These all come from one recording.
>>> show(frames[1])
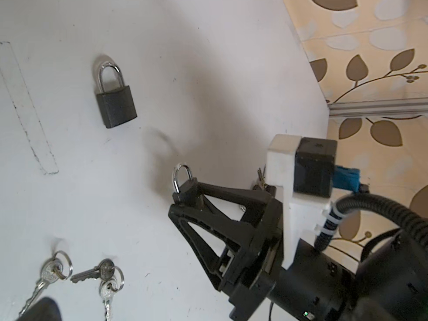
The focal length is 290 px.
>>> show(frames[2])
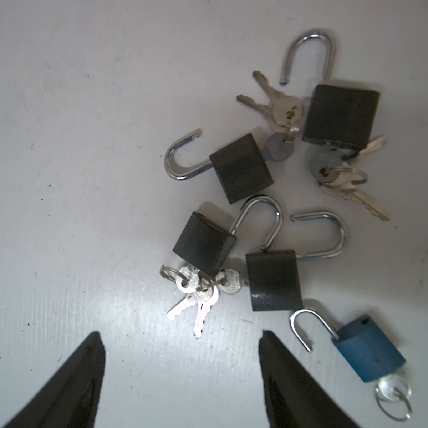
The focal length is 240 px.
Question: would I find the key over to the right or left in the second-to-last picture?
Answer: left

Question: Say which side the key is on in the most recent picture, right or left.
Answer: right

